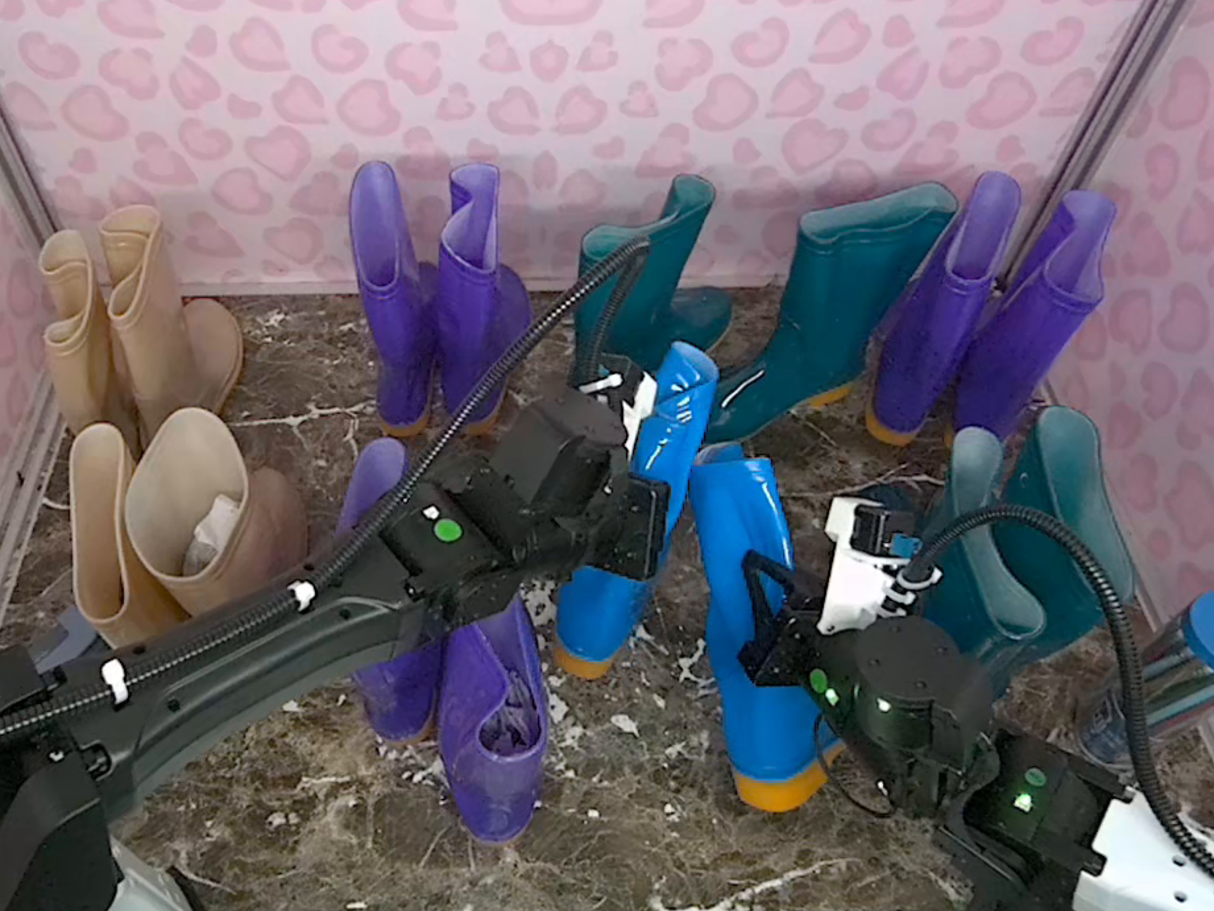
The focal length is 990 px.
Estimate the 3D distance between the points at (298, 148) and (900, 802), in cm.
86.9
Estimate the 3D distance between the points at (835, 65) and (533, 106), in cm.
32.2
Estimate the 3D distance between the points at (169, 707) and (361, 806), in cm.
45.5
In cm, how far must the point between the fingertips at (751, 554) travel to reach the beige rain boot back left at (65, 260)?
65.4
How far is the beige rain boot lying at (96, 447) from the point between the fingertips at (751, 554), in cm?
51.9
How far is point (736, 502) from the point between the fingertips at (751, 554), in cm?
4.6
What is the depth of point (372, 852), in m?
0.821
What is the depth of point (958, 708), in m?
0.540
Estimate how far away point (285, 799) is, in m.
0.848
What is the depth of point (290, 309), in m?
1.223
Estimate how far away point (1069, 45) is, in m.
1.025
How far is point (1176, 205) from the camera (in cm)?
99.6
